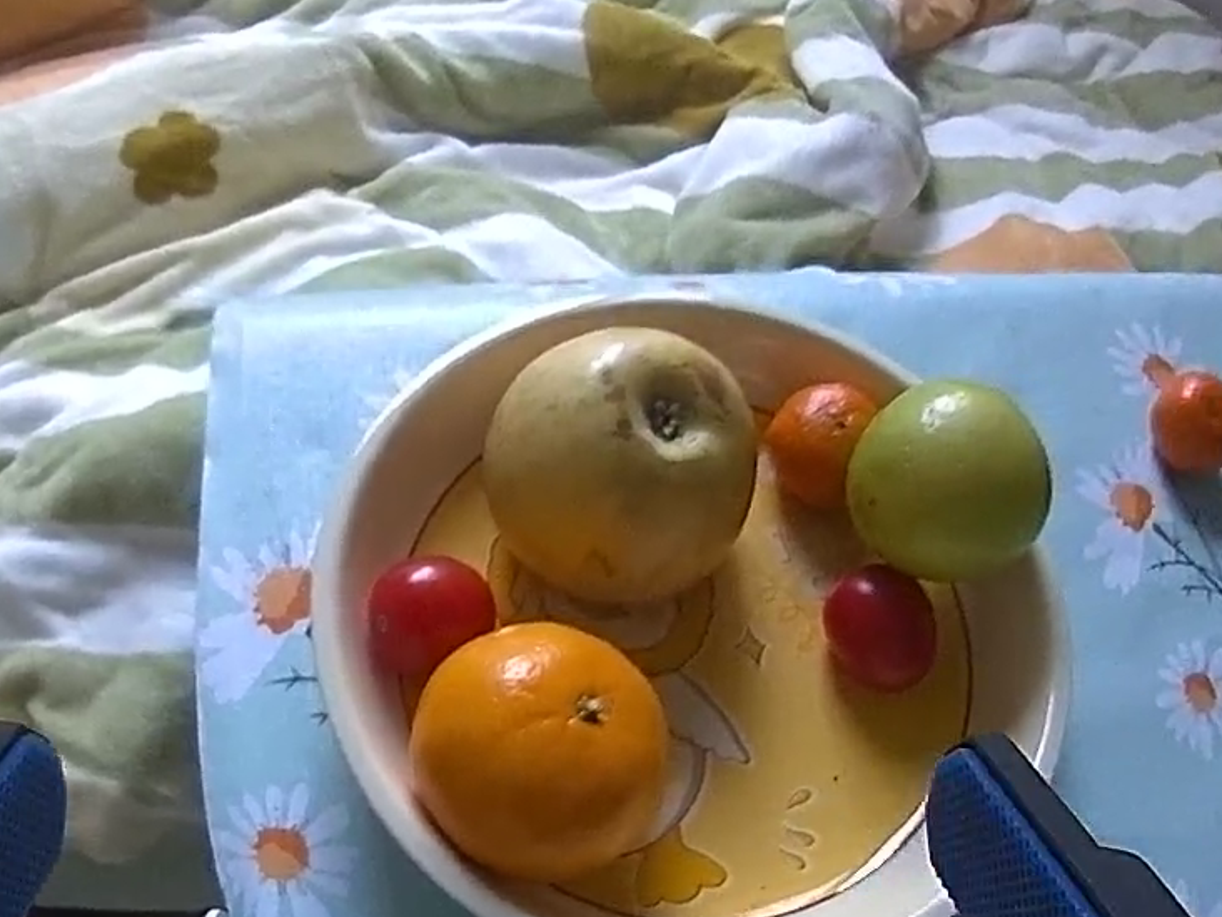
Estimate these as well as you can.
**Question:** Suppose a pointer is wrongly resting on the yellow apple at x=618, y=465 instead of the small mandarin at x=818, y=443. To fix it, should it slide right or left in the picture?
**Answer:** right

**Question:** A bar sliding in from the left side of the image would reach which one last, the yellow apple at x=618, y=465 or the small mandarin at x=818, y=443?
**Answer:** the small mandarin

